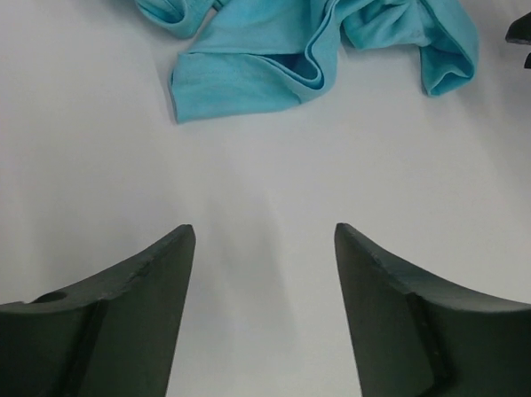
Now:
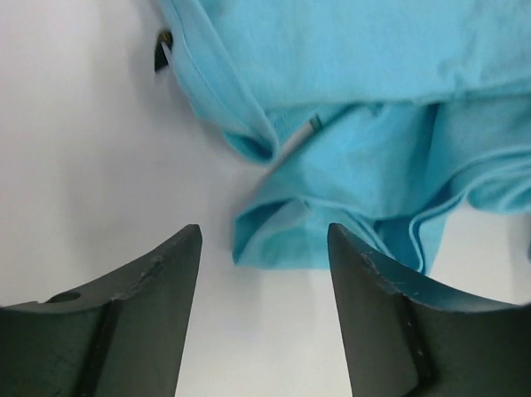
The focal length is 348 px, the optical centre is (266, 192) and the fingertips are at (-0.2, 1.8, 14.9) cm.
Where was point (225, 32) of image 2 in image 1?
out of view
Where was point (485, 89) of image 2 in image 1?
out of view
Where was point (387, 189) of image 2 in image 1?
[284, 35]
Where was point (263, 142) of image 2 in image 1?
[176, 9]
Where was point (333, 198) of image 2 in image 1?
[241, 46]
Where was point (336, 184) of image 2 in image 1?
[242, 37]
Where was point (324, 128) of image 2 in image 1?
[225, 5]
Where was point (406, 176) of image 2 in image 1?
[298, 24]
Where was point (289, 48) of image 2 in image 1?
out of view
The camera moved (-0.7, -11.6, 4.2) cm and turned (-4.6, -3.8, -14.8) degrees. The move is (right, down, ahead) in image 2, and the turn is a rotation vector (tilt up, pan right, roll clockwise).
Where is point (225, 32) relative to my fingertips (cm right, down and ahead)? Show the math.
Match in image 1: out of view, so can't triangulate
Estimated depth ≈ 14.9 cm
Right of the camera = (x − centre x) × depth ÷ focal length = (225 − 266) × 14.9 ÷ 348 = -1.8 cm
Down from the camera = (y − centre y) × depth ÷ focal length = (32 − 192) × 14.9 ÷ 348 = -6.9 cm
From the fingertips = (right, down, depth) − fingertips = (-1.8, -6.9, 14.9) − (-0.2, 1.8, 14.9) = (-1.6, -8.7, 0.0) cm
Between the fingers? no
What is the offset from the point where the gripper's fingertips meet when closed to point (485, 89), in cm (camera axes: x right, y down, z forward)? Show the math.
Match in image 1: out of view, so can't triangulate
Estimated depth ≈ 17.6 cm
Right of the camera ≈ 11.2 cm
Down from the camera ≈ -5.3 cm
From the fingertips = (right, down, depth) − fingertips = (11.2, -5.3, 17.6) − (-0.2, 1.8, 14.9) = (11.4, -7.1, 2.7) cm
Between the fingers? no
